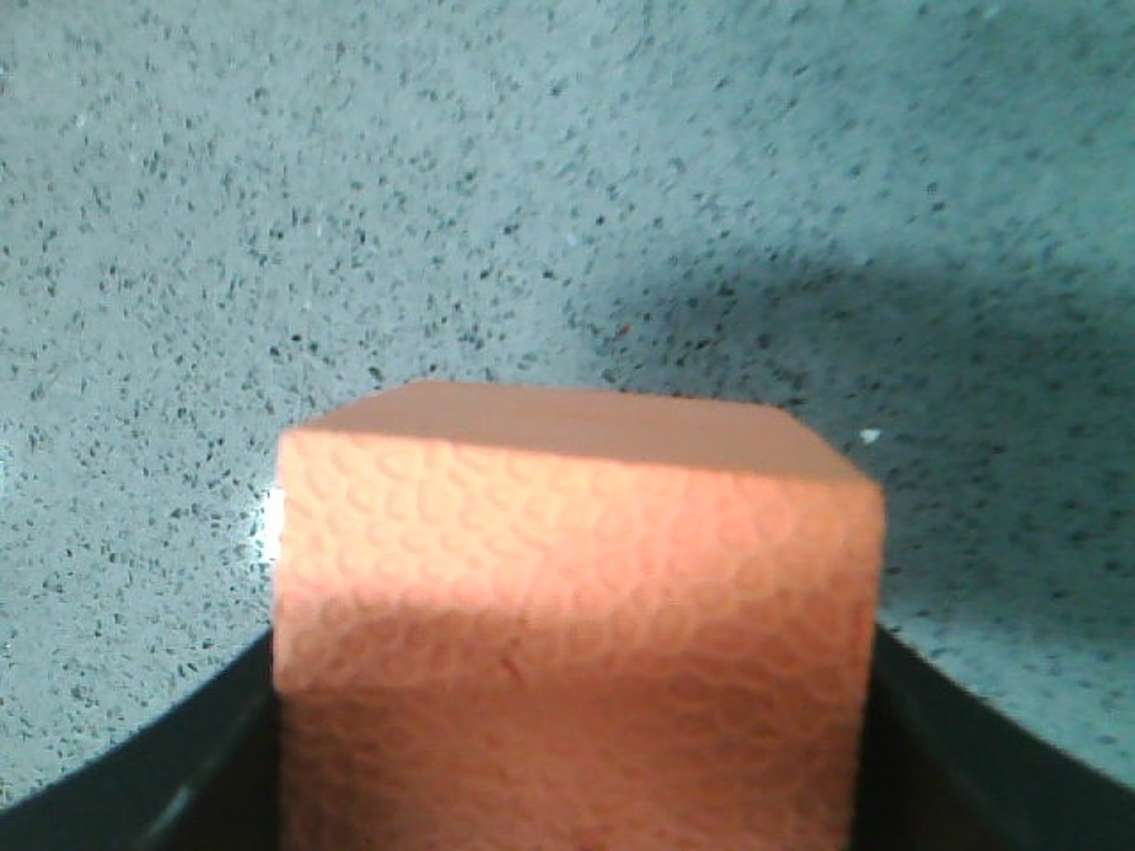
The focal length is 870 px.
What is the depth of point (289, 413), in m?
0.218
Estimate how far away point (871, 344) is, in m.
0.191
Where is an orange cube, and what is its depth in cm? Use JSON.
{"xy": [573, 616], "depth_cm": 8.6}
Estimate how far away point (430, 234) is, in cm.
21.0
